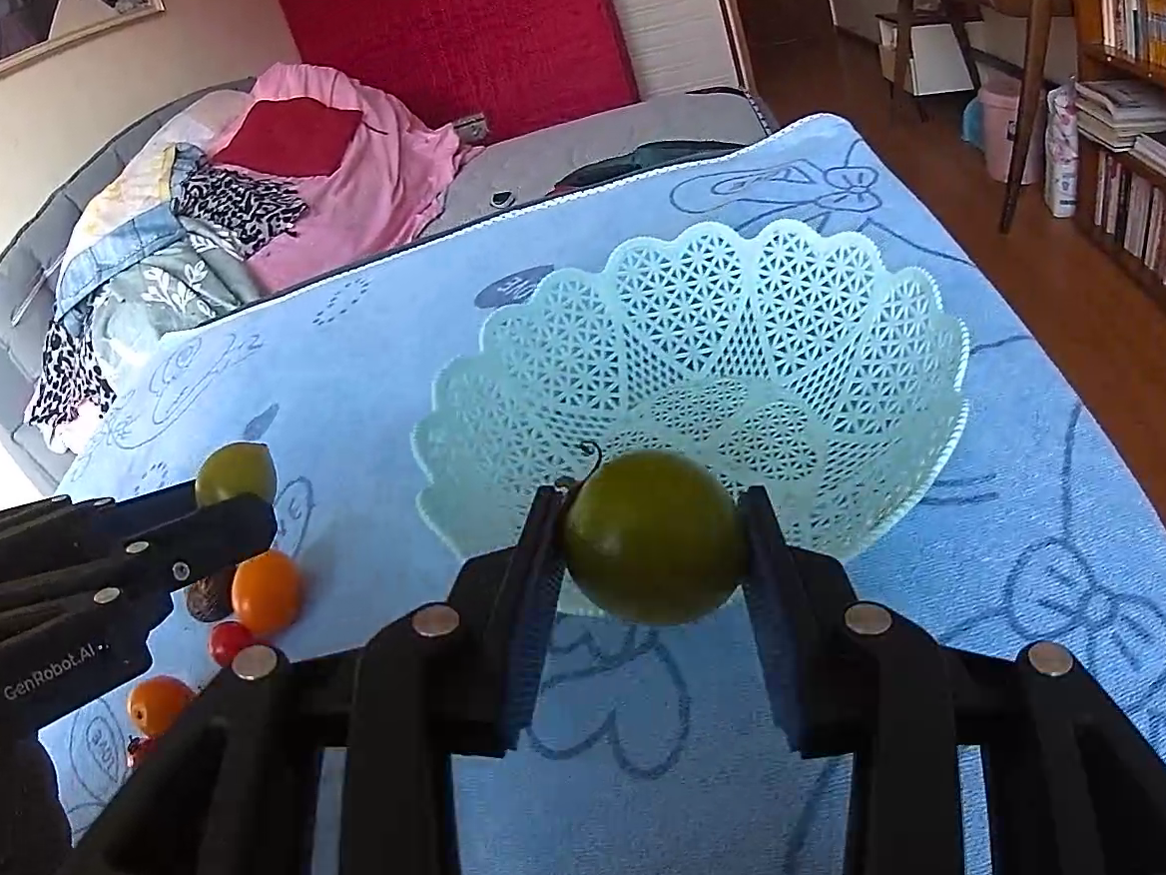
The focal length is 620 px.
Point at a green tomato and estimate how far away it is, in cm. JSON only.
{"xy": [655, 551], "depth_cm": 10.2}
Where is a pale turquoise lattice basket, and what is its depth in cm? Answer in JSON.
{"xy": [778, 358], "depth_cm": 29.2}
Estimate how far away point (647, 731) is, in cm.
17.4
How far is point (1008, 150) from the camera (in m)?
1.766
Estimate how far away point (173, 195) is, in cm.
118.2
